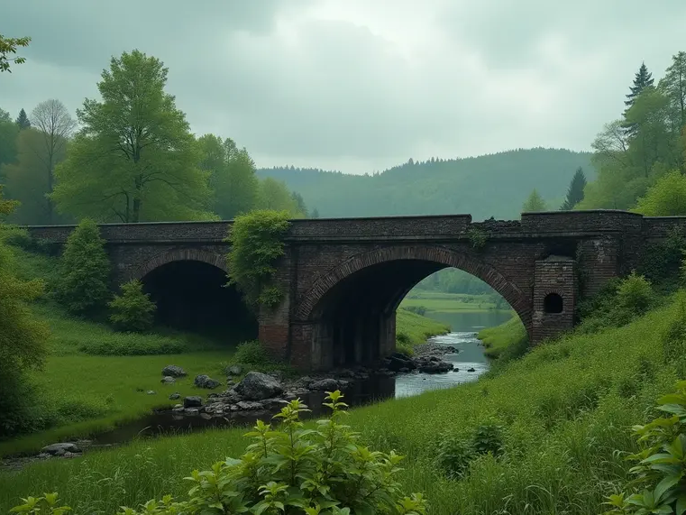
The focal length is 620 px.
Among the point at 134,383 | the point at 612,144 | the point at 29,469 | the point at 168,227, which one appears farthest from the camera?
the point at 612,144

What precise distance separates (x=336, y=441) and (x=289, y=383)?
21.4 metres

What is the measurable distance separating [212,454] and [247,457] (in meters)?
7.34

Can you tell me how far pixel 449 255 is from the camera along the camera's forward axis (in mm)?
23341

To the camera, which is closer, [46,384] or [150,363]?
[46,384]

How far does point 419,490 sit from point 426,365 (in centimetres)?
2597

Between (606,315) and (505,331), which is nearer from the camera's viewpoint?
(606,315)

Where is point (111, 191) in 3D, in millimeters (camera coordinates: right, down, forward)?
(-14569, -4147, 39788)

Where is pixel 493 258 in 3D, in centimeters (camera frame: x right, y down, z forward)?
(556, 3, 2259)

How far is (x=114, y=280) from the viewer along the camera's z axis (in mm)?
32544

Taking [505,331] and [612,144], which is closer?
[505,331]

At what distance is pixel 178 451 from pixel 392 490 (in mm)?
8503

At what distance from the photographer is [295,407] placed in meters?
4.21

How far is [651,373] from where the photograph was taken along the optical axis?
982cm

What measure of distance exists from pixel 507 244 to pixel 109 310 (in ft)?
67.5

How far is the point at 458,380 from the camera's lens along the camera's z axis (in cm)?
2718

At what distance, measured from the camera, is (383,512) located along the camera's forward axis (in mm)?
3809

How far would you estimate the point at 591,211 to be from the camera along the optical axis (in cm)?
2118

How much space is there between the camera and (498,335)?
43.5 meters

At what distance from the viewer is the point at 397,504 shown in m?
3.93

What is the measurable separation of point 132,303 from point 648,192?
27.7 metres

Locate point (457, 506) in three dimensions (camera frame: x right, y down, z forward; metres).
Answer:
(1.13, 2.44, 6.03)

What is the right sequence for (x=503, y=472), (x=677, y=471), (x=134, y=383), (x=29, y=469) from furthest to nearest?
(x=134, y=383)
(x=29, y=469)
(x=503, y=472)
(x=677, y=471)
